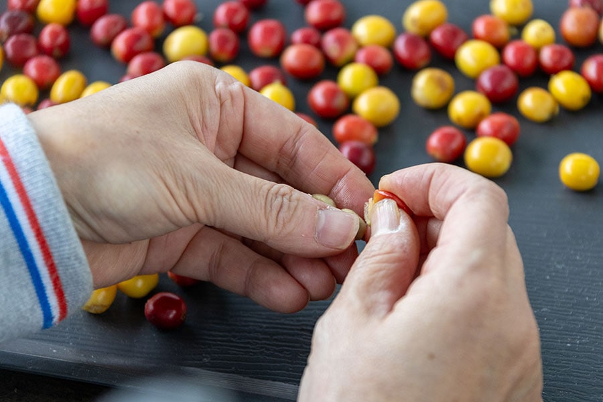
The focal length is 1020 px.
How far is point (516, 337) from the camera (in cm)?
22.6
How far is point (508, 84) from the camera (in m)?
0.373
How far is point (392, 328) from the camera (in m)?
0.222
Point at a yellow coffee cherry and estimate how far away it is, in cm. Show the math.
Position in the image: (374, 31)
Edge pixels: (352, 28), (395, 33)
Size in pixels = √((395 − 352)² + (33 − 28)²) = 43 px
Actual size ≈ 1.7 cm
Depth = focal length × actual size ÷ size in pixels = 1020 × 1.7 ÷ 43 = 40.3 cm
